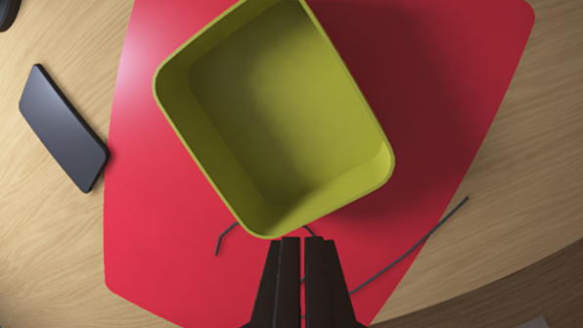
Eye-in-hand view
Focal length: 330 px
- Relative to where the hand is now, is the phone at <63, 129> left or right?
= left
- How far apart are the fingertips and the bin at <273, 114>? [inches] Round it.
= 7
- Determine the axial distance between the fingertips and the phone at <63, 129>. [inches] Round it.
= 8
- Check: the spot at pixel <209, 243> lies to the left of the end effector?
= Yes.
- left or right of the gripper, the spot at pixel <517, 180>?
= right
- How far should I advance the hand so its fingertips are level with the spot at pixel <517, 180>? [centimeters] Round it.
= 15
